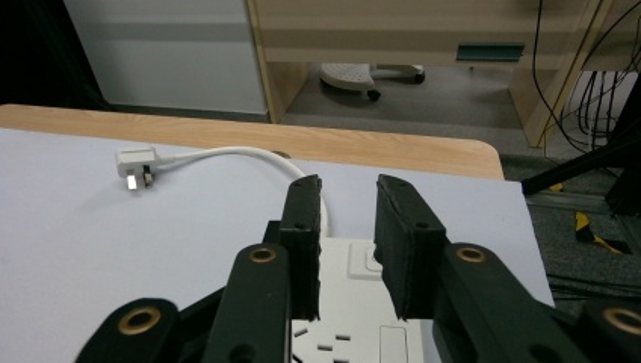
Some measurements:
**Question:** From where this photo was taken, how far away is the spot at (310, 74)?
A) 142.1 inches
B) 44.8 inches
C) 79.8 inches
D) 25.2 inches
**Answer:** C) 79.8 inches

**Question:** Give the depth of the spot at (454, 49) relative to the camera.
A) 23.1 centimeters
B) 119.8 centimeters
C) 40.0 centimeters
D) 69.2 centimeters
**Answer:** B) 119.8 centimeters

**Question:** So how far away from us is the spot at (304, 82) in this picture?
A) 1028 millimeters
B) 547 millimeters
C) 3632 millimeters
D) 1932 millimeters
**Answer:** D) 1932 millimeters

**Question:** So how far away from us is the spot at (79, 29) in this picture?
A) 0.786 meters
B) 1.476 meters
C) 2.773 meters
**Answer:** B) 1.476 meters

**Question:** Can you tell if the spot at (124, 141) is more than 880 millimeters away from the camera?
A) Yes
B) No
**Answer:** B) No

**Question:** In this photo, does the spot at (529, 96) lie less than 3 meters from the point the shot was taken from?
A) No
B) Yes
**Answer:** B) Yes

